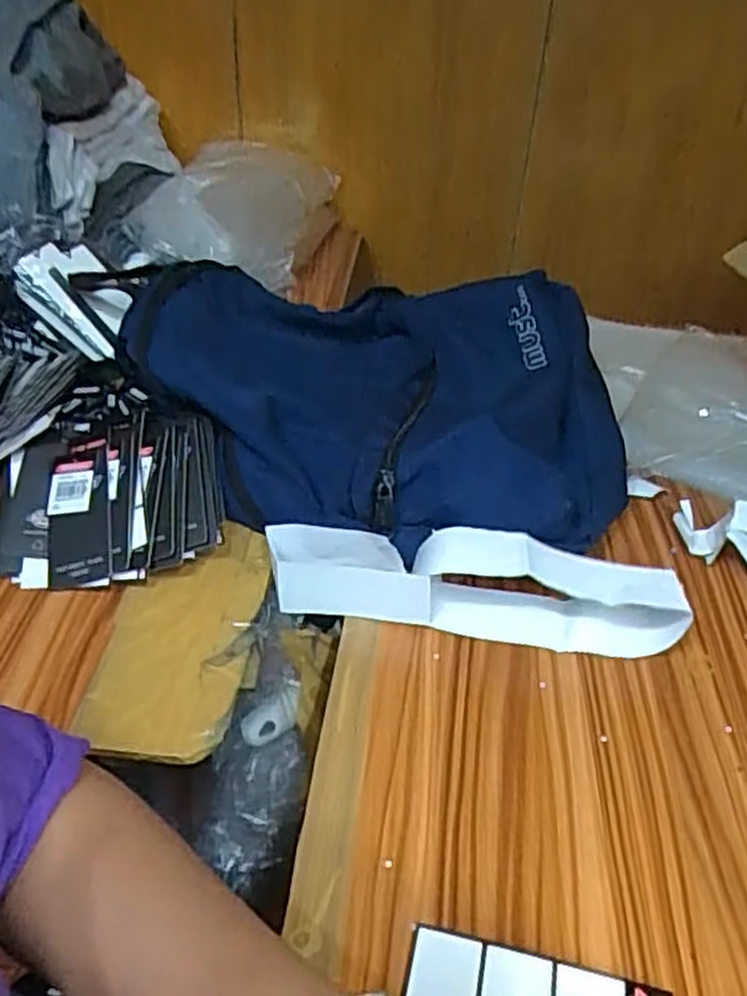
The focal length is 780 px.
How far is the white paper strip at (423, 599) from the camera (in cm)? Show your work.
Edges: (270, 554), (692, 615)
Actual size ≈ 29.8 cm
Apparent size = sqrt((692 - 270)^2 + (615 - 554)^2) = 426 px
Distance = focal length * actual size / apparent size = 780 * 29.8 / 426 = 54.6 cm
